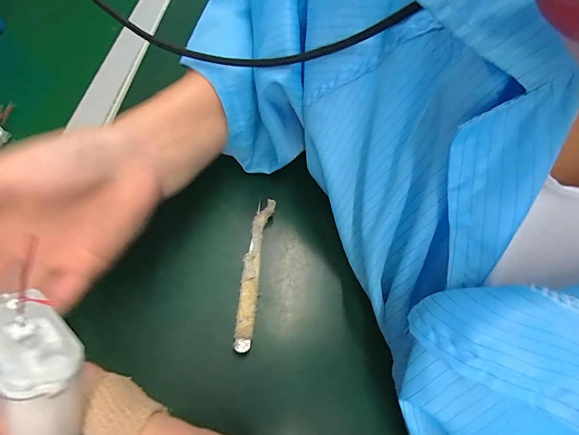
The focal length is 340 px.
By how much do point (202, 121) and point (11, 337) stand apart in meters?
0.178

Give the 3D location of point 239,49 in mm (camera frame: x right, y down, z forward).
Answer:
(-41, -139, 283)

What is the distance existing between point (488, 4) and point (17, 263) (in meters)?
0.270

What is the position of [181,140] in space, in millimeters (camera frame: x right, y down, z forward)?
(-72, -52, 229)

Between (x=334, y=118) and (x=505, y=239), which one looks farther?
(x=334, y=118)

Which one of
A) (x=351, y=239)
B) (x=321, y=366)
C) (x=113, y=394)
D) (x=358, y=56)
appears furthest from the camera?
(x=321, y=366)

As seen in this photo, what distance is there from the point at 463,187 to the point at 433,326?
62 mm

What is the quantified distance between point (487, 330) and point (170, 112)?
21.9 cm

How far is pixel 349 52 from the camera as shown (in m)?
0.220

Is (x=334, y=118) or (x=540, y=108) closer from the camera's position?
(x=540, y=108)

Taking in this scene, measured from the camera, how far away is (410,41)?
0.194 m

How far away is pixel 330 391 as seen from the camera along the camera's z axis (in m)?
0.334

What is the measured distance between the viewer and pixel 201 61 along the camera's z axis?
262mm

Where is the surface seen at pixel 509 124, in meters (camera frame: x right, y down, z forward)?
(0.089, -0.038, 0.139)

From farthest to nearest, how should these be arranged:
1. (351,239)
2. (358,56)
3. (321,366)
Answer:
(321,366) → (351,239) → (358,56)

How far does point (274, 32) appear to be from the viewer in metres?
0.245

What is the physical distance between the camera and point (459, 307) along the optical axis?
14.0cm

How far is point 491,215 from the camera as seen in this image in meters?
0.146

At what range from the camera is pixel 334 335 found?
368 mm

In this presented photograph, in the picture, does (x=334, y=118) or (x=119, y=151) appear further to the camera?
(x=334, y=118)

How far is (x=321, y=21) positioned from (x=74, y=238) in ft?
0.664

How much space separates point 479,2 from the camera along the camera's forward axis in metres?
0.140
